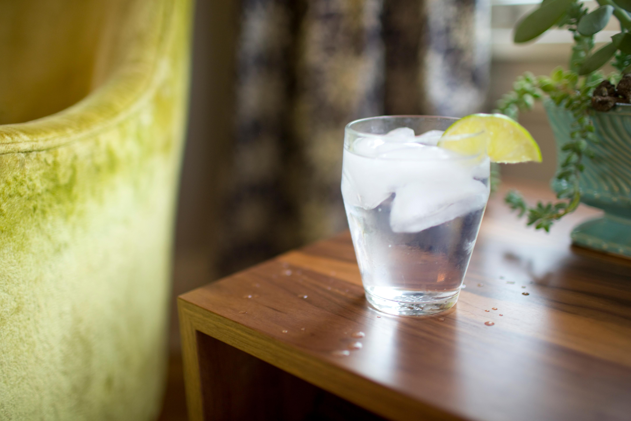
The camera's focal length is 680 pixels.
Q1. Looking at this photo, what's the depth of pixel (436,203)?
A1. 331 millimeters.

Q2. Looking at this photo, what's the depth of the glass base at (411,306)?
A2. 358 millimeters.

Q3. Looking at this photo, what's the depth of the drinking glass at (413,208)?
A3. 331 millimeters.

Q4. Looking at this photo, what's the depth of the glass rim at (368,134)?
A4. 347 millimeters.

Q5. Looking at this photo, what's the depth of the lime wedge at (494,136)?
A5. 356 millimeters.

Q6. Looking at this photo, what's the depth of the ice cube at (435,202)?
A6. 331 millimeters.

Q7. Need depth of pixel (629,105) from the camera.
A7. 394 millimeters.

